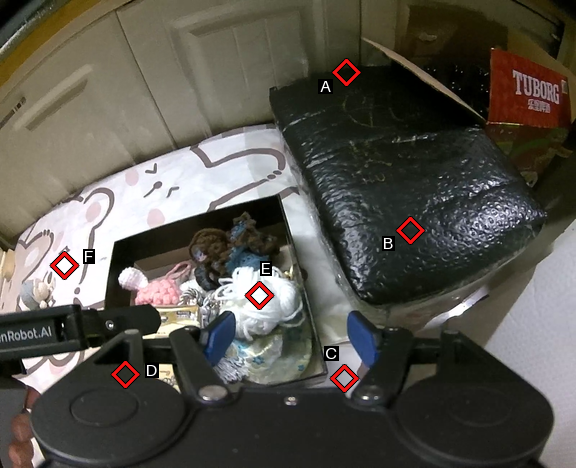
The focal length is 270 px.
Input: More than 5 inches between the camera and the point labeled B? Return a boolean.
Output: True
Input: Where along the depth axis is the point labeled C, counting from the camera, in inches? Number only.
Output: 9.1
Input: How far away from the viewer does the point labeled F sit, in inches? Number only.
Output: 13.4
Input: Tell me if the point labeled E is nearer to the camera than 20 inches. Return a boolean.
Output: True
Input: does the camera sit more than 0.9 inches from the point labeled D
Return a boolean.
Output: True
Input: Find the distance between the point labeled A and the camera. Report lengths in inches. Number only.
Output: 14.0
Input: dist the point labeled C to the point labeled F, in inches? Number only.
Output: 18.5
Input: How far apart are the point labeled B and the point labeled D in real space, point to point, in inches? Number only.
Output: 8.9
